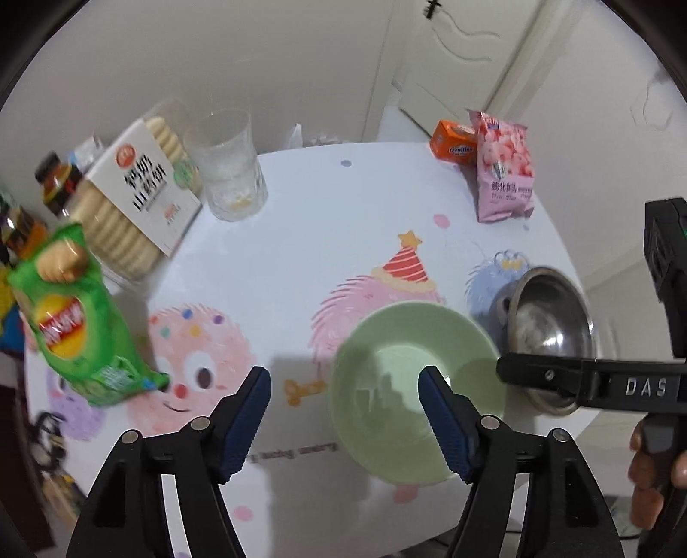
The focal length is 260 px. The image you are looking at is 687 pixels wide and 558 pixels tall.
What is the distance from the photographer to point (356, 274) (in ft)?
0.936

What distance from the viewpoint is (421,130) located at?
1.496 meters

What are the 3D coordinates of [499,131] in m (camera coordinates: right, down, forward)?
(0.218, -0.242, 0.270)

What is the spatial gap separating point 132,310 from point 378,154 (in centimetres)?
40.1

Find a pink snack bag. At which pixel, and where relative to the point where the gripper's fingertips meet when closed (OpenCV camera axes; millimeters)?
(504, 172), offset (222, -215, 157)

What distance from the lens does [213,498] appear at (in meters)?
0.045

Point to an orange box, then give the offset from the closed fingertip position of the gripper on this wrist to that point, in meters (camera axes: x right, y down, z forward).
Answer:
[455, 146], offset (0.174, -0.280, 0.209)

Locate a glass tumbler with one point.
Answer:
(227, 168)

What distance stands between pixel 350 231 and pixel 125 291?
29.2 cm

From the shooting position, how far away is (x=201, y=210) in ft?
0.952

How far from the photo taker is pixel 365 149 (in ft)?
1.173

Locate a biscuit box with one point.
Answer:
[133,198]

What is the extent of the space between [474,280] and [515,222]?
162mm

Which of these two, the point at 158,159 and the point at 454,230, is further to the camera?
the point at 454,230

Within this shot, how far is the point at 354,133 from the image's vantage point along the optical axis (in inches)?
36.68

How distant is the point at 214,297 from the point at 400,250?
217mm

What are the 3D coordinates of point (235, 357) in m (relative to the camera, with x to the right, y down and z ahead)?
(-0.108, 0.055, 0.241)

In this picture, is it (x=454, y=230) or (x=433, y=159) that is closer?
(x=454, y=230)

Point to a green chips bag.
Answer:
[73, 317]

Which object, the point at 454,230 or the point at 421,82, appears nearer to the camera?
the point at 454,230

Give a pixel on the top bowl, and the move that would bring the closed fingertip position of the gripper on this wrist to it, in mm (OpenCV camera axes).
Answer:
(399, 386), offset (40, 28, 56)

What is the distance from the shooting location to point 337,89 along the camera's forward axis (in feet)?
2.322

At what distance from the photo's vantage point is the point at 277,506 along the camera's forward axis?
7.74 inches
